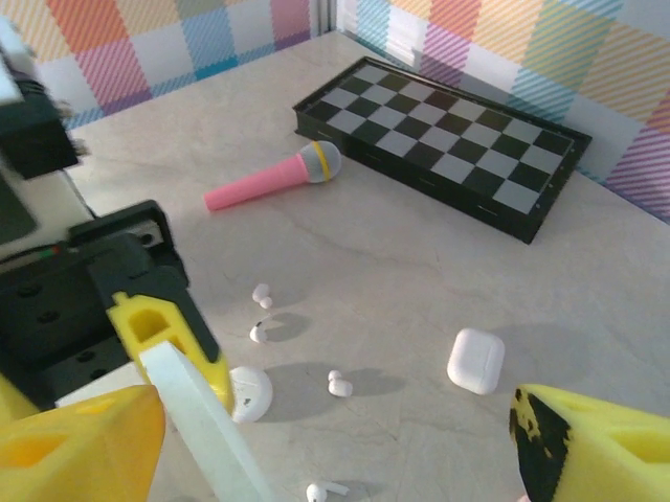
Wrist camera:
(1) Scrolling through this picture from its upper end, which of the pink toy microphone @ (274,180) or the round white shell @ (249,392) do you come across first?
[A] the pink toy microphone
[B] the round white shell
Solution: A
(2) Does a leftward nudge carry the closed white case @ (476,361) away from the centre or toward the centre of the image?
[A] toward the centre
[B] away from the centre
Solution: A
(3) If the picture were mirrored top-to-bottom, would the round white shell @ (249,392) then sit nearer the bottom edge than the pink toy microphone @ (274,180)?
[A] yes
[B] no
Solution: B
